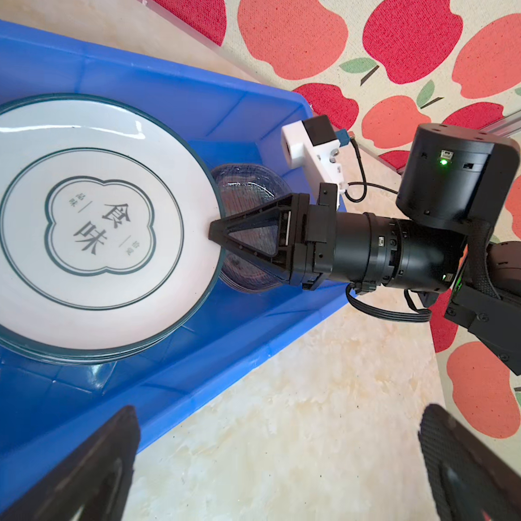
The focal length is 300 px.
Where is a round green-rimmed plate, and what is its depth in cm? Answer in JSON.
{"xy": [74, 204], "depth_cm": 20.9}
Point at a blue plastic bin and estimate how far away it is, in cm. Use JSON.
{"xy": [2, 412], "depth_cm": 20.0}
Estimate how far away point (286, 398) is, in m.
0.37
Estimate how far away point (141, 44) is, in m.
0.35
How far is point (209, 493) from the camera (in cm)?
28.1
